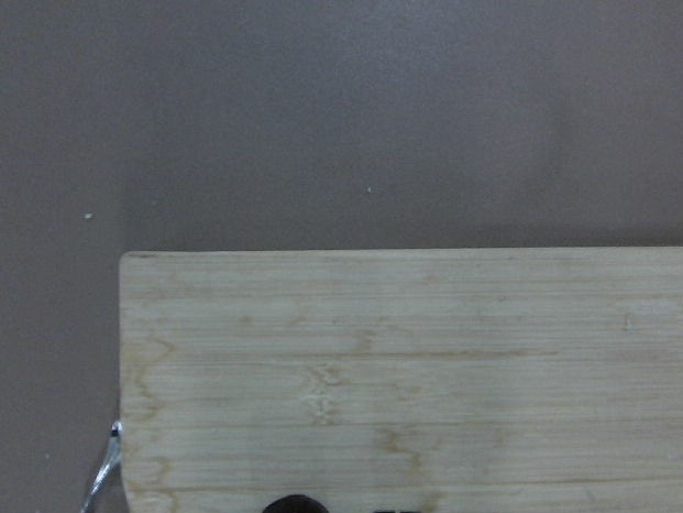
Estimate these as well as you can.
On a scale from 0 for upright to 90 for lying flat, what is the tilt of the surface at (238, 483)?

~89°

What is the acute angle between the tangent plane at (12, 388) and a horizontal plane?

~0°

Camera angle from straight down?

~2°

